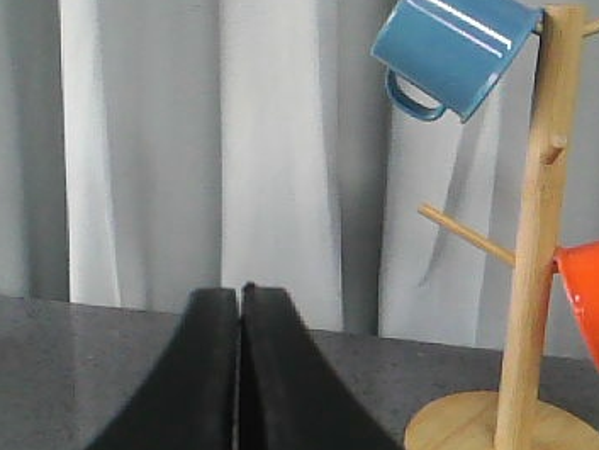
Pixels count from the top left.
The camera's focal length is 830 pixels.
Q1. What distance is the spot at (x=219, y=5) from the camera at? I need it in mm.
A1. 636 mm

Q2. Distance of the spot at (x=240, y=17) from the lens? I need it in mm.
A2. 628 mm

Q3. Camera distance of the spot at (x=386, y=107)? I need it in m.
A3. 0.661 m

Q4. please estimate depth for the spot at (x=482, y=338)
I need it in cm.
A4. 69.0 cm

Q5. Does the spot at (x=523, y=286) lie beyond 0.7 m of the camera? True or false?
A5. false

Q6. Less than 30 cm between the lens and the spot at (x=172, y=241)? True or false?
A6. false

